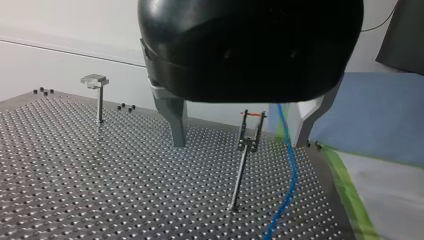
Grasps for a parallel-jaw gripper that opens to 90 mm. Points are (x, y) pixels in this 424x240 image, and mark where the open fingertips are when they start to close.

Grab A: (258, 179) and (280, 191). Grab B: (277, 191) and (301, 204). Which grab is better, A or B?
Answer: B

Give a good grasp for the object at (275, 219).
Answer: [[285, 185], [298, 189]]

